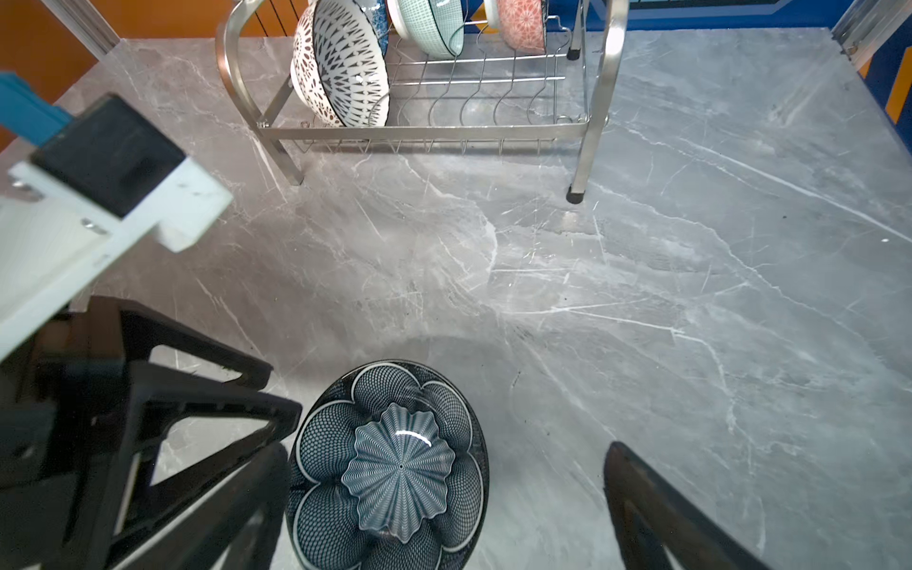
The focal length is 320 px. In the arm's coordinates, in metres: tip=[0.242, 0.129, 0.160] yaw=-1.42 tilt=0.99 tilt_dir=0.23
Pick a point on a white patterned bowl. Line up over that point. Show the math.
White patterned bowl: at (346, 44)
Where the gripper would land: (469, 467)
Error right in the image ≈ -0.113 m
Error up in the image ≈ 0.351 m
Image right, in the arm's axes = (cos(yaw), sin(yaw)) = (cos(-1.42), sin(-1.42)) = (0.150, -0.989)
Image up, in the arm's axes = (-sin(yaw), cos(yaw)) = (0.989, 0.150)
Move = error right × image right + error up × image up = -0.113 × (0.150, -0.989) + 0.351 × (0.989, 0.150) = (0.330, 0.164) m
Goal = tip + move = (0.242, 0.129) + (0.330, 0.164) = (0.572, 0.293) m
Distance to move = √(0.330² + 0.164²) = 0.369 m
Lined up before moving (within 0.02 m)? 0.369 ≥ 0.02, so no
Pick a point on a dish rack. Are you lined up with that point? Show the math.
Dish rack: at (457, 101)
Where the gripper would land: (469, 467)
Error right in the image ≈ -0.008 m
Error up in the image ≈ 0.382 m
Image right, in the arm's axes = (cos(yaw), sin(yaw)) = (cos(-1.42), sin(-1.42)) = (0.150, -0.989)
Image up, in the arm's axes = (-sin(yaw), cos(yaw)) = (0.989, 0.150)
Move = error right × image right + error up × image up = -0.008 × (0.150, -0.989) + 0.382 × (0.989, 0.150) = (0.377, 0.065) m
Goal = tip + move = (0.242, 0.129) + (0.377, 0.065) = (0.619, 0.194) m
Distance to move = √(0.377² + 0.065²) = 0.383 m
Lined up (within 0.02 m)? 0.383 ≥ 0.02, so no
